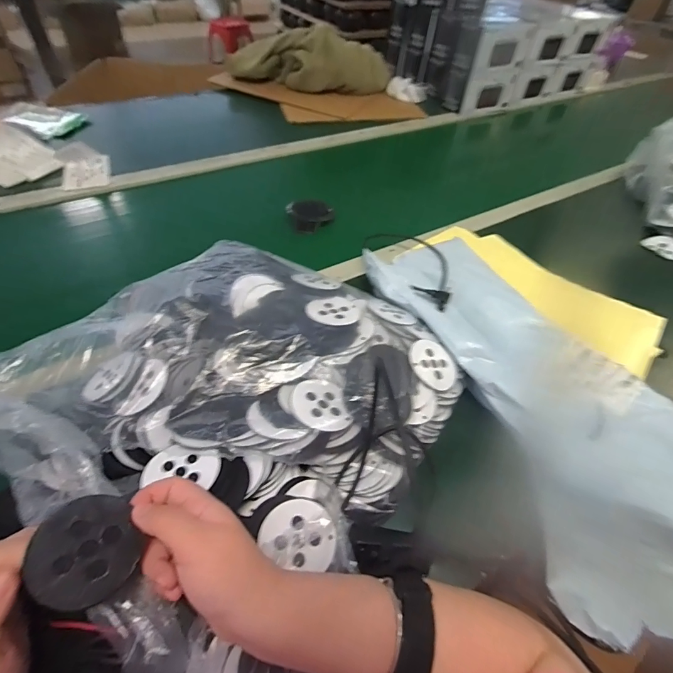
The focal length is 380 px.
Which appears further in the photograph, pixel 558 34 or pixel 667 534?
pixel 558 34

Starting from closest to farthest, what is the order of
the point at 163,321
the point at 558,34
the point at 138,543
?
the point at 138,543
the point at 163,321
the point at 558,34

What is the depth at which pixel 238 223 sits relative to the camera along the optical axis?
100.4 cm

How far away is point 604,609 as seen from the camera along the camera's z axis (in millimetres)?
370

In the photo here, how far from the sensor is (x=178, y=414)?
0.360 meters

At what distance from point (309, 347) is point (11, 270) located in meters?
0.731

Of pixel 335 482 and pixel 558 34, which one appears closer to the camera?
pixel 335 482

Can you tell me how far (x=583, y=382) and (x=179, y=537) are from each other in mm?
423

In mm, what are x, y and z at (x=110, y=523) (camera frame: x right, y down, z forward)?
(-145, 119, 243)

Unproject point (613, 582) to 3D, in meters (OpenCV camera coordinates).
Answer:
(0.271, 0.240, 0.372)

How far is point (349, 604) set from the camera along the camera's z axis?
0.249m

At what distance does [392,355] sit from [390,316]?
0.073 m

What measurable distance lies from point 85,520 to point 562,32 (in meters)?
1.553

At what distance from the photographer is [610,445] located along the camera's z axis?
1.281ft

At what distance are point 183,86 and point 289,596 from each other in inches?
84.58

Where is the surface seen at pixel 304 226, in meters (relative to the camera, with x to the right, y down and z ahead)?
(-0.056, -0.192, 0.662)

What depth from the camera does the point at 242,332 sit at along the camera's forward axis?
382 mm

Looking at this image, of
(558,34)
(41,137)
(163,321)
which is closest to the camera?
(163,321)

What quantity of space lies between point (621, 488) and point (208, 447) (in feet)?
1.322

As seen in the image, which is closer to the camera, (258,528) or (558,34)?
(258,528)

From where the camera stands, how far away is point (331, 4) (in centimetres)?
190.5

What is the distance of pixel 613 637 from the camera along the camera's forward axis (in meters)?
0.363

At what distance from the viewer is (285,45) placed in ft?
3.520
